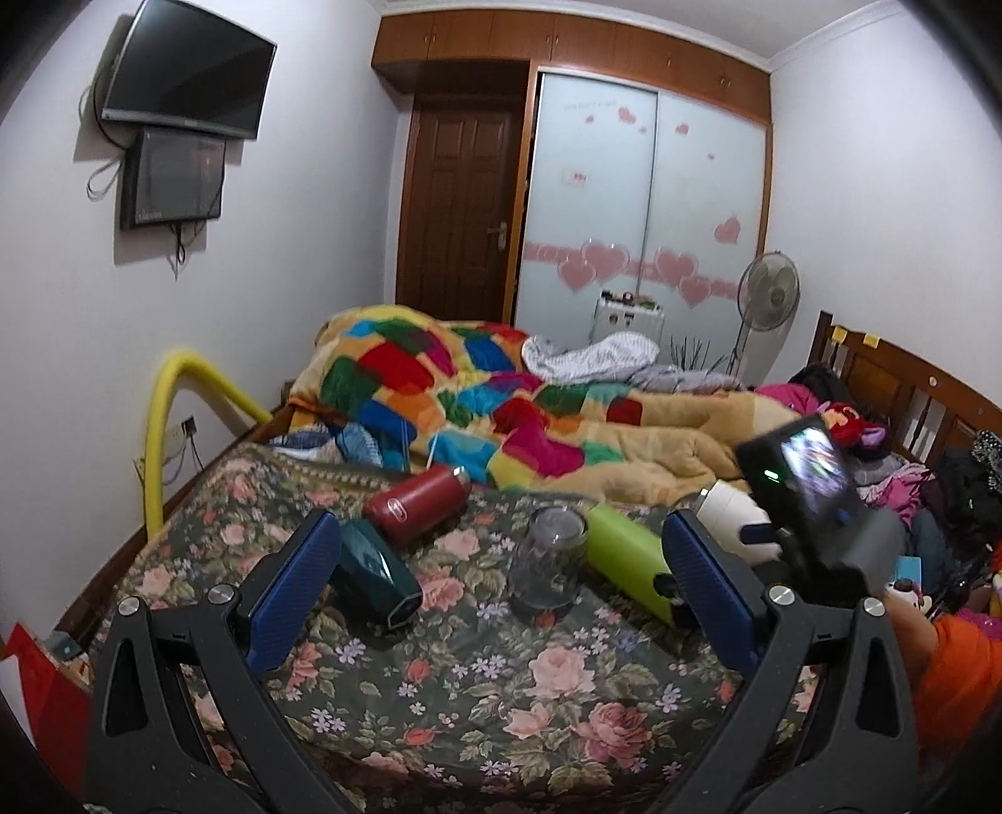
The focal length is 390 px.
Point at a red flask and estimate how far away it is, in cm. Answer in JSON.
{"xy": [408, 510], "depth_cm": 37.5}
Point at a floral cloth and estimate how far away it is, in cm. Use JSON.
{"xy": [471, 707], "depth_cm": 23.4}
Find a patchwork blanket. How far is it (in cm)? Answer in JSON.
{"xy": [419, 380], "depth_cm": 83.0}
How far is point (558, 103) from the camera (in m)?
1.727
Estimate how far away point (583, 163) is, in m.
1.873
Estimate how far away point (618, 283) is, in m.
2.130
